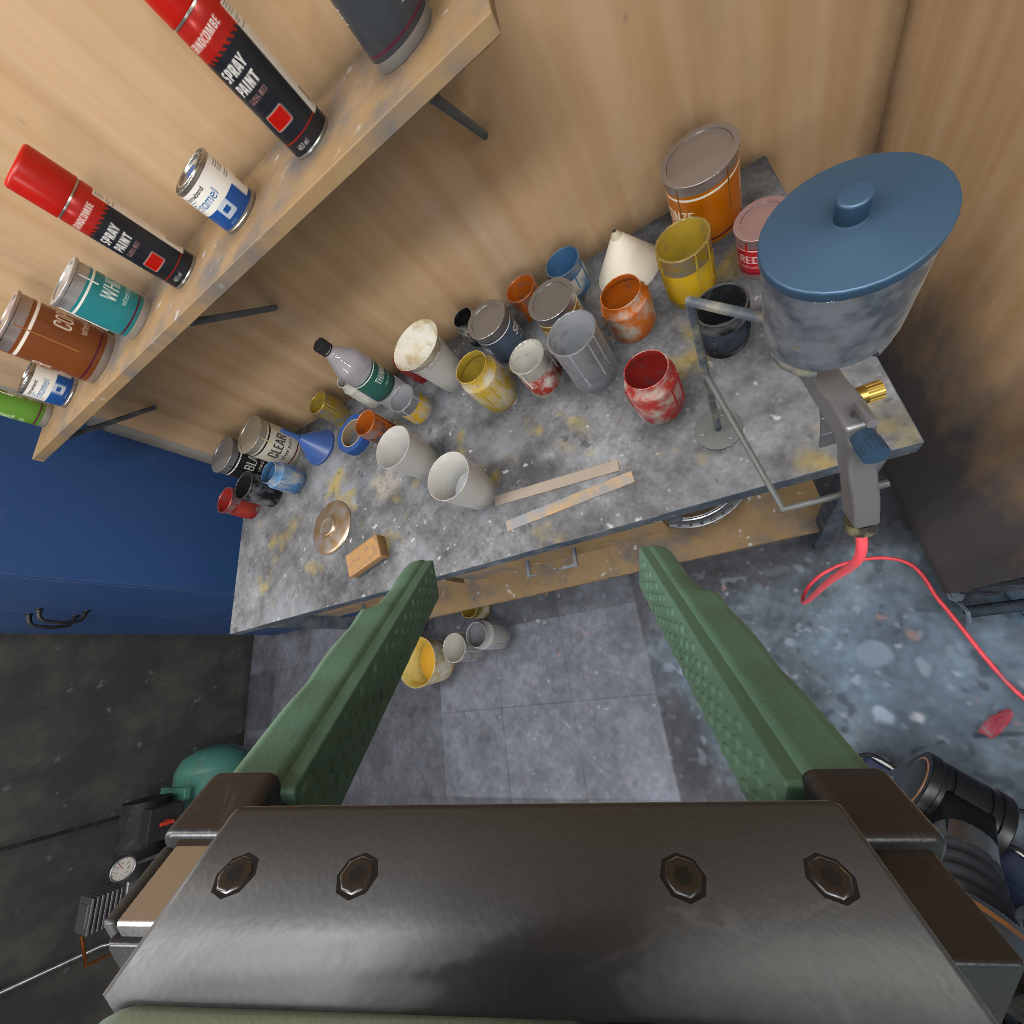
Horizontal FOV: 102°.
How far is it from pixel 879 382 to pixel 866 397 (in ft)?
0.048

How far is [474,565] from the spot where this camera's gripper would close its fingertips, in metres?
0.682

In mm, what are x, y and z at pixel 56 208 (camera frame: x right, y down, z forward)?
(-633, -422, 575)

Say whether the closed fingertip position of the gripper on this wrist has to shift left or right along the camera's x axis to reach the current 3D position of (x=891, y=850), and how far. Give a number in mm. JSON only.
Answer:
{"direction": "right", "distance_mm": 41}

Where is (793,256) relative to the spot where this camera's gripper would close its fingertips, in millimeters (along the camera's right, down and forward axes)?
(168, -185, 94)

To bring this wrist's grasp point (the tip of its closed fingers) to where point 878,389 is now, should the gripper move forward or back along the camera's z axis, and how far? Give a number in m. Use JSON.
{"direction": "forward", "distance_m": 0.182}

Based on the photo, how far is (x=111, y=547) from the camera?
3.834 ft

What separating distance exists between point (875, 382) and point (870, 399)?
0.047 feet

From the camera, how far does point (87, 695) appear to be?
1878 mm

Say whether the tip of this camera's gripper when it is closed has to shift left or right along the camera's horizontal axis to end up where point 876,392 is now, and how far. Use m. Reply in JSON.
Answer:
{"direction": "right", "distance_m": 0.298}

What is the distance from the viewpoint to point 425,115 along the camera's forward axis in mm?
634

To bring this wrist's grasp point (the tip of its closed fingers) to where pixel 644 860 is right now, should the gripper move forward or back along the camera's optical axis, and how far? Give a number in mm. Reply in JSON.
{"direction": "back", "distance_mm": 119}

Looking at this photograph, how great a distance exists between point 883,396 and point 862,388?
0.017 m

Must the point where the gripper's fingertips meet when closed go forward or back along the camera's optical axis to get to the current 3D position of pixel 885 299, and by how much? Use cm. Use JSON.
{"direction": "forward", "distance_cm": 8.4}

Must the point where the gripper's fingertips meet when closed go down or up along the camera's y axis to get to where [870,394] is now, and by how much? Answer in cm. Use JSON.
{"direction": "up", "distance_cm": 12.4}

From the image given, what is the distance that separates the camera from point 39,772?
1698mm

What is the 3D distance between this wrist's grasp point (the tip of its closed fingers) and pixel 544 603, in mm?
1506

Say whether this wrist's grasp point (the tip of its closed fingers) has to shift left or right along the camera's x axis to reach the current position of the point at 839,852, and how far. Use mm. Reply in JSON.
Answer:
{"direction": "right", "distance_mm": 27}

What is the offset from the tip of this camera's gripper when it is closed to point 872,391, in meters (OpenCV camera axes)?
(0.295, -0.126, 0.184)

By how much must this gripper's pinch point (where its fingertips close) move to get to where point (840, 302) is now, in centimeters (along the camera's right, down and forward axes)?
(19.1, -15.2, 8.6)
